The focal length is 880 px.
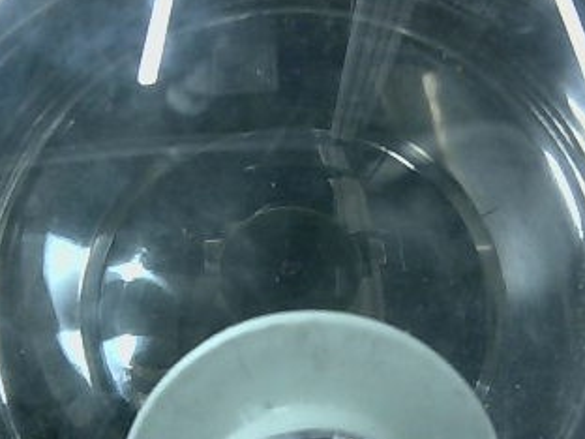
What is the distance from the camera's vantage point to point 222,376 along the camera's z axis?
0.145 metres

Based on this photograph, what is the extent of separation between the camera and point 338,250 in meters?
0.284

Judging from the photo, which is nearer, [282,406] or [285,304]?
[282,406]

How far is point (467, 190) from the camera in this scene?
26.8 centimetres

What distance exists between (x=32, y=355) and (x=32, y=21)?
109 millimetres

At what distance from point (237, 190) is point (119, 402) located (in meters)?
0.079

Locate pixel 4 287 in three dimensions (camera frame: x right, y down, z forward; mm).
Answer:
(-83, 20, 251)

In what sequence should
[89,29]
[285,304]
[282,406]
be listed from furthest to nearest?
[285,304]
[89,29]
[282,406]

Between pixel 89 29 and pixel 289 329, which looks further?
pixel 89 29

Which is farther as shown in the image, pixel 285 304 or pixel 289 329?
pixel 285 304

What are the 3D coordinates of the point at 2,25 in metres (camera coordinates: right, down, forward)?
(-0.063, -0.042, 0.193)

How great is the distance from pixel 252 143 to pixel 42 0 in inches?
3.58

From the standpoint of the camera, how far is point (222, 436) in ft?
0.461

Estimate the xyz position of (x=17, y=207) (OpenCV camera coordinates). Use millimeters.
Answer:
(-77, -3, 244)

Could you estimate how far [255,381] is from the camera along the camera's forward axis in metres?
0.144

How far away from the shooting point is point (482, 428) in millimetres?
151

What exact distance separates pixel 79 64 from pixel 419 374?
0.400 ft

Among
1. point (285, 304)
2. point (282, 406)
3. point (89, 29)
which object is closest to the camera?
point (282, 406)

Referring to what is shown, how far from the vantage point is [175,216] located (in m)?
0.280

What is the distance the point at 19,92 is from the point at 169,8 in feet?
0.137

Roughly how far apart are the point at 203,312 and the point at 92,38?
104 millimetres

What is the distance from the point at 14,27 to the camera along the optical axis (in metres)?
0.196

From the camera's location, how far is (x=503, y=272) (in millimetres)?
269
